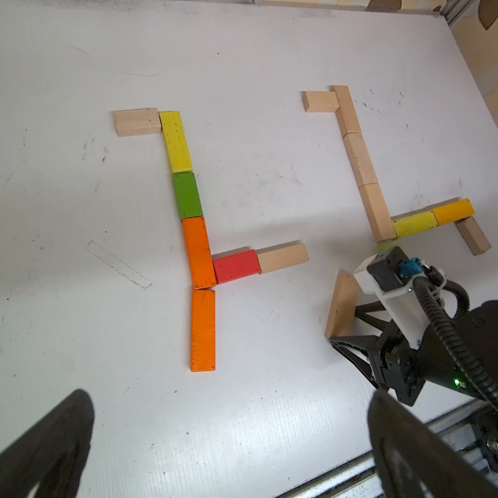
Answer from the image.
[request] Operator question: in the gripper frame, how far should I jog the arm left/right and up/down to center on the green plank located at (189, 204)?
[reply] It's 0.055 m left and 0.030 m down.
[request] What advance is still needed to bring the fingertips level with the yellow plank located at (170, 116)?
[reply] Close to 0.371 m.
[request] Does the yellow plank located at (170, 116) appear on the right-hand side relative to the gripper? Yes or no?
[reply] No.
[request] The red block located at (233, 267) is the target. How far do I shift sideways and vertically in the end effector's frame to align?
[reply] Go 0.004 m right and 0.095 m down.
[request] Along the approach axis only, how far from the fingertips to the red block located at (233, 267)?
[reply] Estimated 0.249 m.
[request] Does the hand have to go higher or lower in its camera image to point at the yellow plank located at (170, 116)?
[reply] The gripper should go up.
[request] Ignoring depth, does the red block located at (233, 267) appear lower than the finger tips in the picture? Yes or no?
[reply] No.
